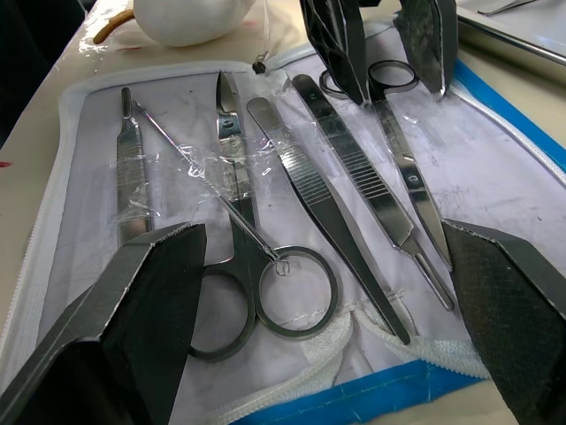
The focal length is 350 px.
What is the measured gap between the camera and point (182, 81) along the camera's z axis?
0.171m

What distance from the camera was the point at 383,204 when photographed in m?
0.110

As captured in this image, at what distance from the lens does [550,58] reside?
147 mm

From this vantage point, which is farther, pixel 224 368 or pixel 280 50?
pixel 280 50

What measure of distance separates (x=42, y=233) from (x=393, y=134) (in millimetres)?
125

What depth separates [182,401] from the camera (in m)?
0.082

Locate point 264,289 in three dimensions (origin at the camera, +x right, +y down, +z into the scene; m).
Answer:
(-0.005, 0.023, 0.098)

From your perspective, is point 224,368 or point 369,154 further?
point 369,154

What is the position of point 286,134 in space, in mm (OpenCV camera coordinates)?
(1, -29, 137)

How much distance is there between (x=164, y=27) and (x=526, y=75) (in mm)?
182

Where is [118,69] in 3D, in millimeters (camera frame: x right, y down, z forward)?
(-89, -75, 188)

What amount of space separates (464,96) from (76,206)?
0.155m

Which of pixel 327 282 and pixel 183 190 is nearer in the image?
pixel 327 282

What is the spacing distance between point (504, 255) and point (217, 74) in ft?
0.488

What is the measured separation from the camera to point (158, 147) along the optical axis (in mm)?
138

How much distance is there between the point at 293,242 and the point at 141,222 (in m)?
0.049

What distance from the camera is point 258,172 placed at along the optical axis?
0.407 ft

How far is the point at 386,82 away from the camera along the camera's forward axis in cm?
15.2

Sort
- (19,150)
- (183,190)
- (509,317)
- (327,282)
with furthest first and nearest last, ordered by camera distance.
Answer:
(19,150), (183,190), (327,282), (509,317)

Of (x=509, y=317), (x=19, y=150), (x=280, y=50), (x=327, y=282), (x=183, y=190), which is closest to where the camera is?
(x=509, y=317)

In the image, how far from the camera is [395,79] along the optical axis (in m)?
0.153

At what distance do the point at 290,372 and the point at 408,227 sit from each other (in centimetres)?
5.3

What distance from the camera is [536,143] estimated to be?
0.397 feet
